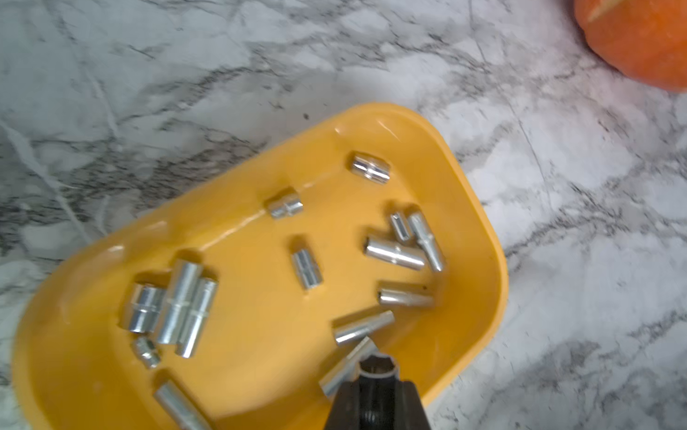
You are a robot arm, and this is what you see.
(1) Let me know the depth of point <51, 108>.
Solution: Its depth is about 20.6 cm.
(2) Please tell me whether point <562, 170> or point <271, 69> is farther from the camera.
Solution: That's point <562, 170>.
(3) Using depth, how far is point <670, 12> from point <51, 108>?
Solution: 45.4 cm
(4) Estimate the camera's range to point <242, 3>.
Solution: About 23.7 cm.
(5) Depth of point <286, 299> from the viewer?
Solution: Close to 22.3 cm.
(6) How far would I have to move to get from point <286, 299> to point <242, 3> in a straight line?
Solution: It's about 20.4 cm.
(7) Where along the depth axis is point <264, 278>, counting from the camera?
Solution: The depth is 22.1 cm.
